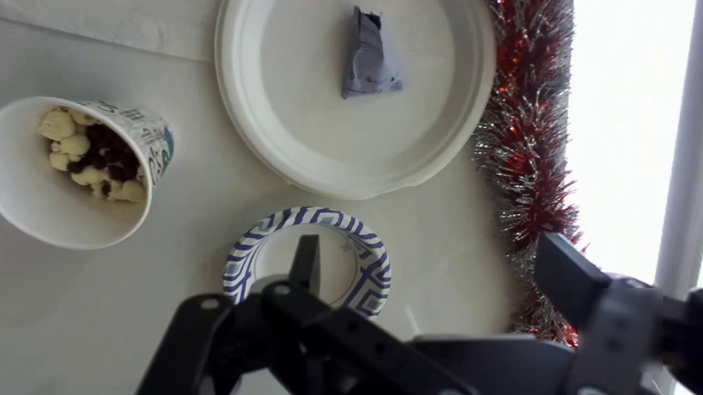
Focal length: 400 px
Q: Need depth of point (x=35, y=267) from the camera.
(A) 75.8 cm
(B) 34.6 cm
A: (B) 34.6 cm
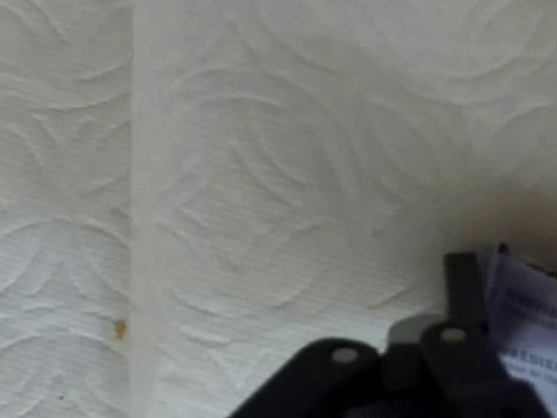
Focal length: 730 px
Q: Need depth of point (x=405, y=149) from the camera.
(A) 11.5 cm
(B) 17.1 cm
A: (B) 17.1 cm
